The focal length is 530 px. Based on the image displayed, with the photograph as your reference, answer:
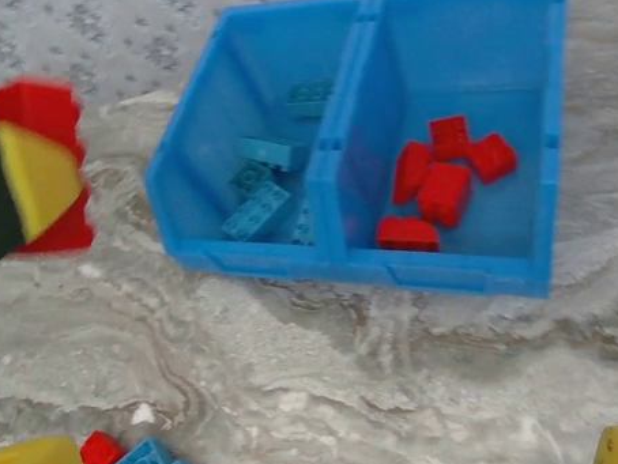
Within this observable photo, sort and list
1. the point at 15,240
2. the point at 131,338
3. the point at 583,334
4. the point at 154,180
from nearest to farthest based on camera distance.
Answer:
the point at 15,240, the point at 583,334, the point at 154,180, the point at 131,338

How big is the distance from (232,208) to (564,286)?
0.996 ft

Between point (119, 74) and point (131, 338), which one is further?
point (119, 74)

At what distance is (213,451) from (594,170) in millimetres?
379

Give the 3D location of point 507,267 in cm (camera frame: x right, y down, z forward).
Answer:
(13.2, 2.4, 34.7)

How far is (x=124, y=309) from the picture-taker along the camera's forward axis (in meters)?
0.511

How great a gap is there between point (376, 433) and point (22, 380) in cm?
34.5

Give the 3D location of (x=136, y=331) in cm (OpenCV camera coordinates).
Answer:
(-15.8, 9.2, 49.2)

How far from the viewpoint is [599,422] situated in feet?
1.076

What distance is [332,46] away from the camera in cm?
50.7

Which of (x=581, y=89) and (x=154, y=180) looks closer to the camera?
(x=154, y=180)

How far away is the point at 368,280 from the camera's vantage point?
0.403 m

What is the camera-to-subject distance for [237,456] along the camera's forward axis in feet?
1.301

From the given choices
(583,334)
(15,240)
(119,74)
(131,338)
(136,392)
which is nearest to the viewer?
(15,240)

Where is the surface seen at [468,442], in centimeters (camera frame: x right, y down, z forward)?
(10.8, 14.3, 34.8)

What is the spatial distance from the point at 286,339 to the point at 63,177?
275mm

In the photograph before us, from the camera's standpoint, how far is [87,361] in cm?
49.2

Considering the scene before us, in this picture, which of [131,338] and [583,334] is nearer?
[583,334]

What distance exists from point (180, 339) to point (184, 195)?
12.7 centimetres

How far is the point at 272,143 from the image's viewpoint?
19.93 inches

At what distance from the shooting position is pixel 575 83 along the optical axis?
479 millimetres

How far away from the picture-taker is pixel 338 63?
52.3 cm

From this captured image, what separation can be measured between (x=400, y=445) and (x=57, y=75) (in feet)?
1.989
